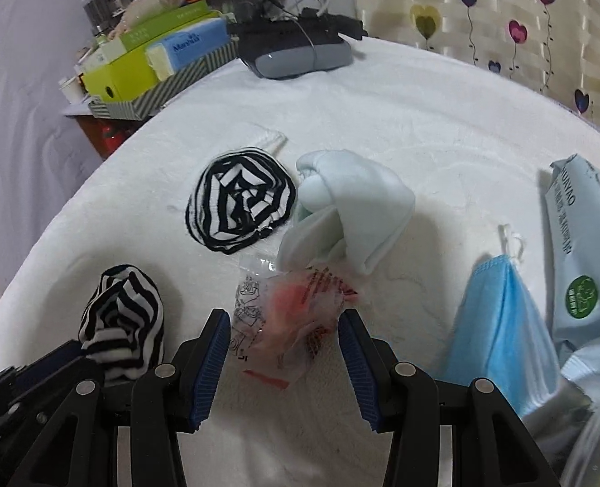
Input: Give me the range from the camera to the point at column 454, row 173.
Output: 18.1 centimeters
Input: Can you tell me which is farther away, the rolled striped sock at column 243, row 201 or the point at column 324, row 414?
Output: the rolled striped sock at column 243, row 201
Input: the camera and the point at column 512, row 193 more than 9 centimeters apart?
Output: yep
